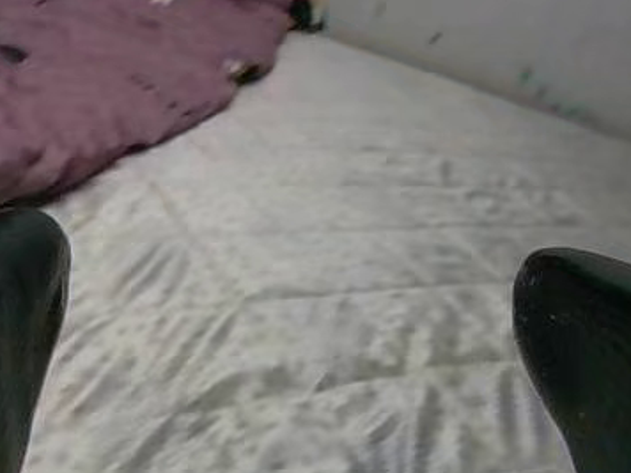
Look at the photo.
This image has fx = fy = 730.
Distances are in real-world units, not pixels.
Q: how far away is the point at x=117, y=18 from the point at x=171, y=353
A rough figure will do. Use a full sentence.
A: The direct distance between the point at x=171, y=353 and the point at x=117, y=18 works out to 702 millimetres.
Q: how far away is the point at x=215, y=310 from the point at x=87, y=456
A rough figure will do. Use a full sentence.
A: The direct distance between the point at x=87, y=456 and the point at x=215, y=310 works out to 171 millimetres.
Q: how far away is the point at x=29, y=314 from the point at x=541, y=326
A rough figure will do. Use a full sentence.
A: The direct distance between the point at x=541, y=326 and the point at x=29, y=314 works out to 66 millimetres.
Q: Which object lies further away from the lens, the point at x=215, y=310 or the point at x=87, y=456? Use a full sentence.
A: Of the point at x=215, y=310 and the point at x=87, y=456, the one with the larger depth is the point at x=215, y=310.
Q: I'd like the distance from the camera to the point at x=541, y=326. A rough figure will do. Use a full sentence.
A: Measured from the camera, the point at x=541, y=326 is 98 millimetres away.
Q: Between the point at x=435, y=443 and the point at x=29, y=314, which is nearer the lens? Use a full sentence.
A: Between the point at x=29, y=314 and the point at x=435, y=443, the one closer to the camera is the point at x=29, y=314.
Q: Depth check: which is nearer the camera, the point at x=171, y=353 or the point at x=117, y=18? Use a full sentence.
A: Comparing the point at x=171, y=353 with the point at x=117, y=18, the nearer to the camera is the point at x=171, y=353.
